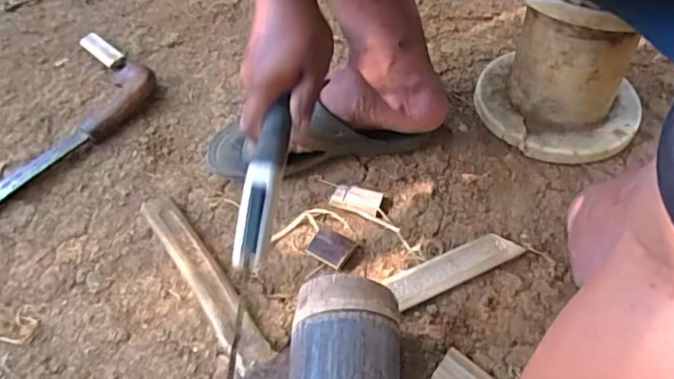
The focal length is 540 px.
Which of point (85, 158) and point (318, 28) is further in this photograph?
point (85, 158)

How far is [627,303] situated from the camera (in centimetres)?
20.4

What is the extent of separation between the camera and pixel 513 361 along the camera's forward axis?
1.628ft

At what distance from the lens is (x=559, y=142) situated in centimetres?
61.9

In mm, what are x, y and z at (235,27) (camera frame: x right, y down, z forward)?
(-167, -270, 893)

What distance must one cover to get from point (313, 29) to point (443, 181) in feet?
0.85

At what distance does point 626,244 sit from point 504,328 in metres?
0.32

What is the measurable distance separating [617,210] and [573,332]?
0.869 ft

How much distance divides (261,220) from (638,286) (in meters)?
0.25

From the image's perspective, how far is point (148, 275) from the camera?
1.926ft

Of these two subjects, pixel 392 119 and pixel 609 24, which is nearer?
pixel 609 24

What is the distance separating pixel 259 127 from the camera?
47.1 centimetres

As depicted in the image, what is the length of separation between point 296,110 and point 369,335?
0.20 metres

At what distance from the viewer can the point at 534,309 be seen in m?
0.53

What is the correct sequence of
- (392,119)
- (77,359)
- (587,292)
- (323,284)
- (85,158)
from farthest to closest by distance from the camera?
(85,158) → (392,119) → (77,359) → (323,284) → (587,292)

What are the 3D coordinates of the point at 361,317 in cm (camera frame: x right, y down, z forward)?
(2.0, 10.2, 44.0)

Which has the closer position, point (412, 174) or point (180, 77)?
point (412, 174)

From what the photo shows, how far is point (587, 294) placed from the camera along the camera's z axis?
0.23 meters

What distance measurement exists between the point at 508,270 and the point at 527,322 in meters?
0.06

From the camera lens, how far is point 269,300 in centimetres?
55.9

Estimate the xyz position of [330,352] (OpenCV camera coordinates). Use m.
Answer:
(-0.005, 0.125, 0.423)

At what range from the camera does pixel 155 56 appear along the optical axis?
33.30 inches

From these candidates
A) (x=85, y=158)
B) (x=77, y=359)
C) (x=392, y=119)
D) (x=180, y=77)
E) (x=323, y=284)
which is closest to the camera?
(x=323, y=284)
